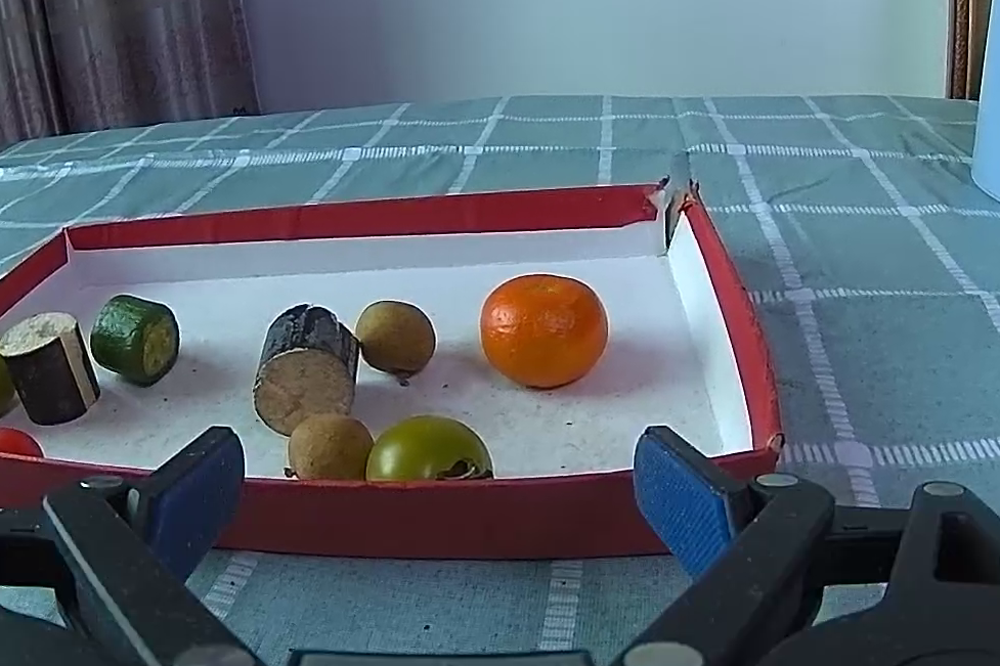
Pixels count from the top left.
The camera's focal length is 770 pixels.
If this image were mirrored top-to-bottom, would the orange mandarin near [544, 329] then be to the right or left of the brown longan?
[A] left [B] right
B
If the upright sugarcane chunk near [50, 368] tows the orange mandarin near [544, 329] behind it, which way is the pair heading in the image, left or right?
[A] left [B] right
A
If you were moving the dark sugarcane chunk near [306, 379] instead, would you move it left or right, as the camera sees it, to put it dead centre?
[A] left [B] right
B
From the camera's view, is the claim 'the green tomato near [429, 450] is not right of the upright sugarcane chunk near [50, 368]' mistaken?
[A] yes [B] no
A
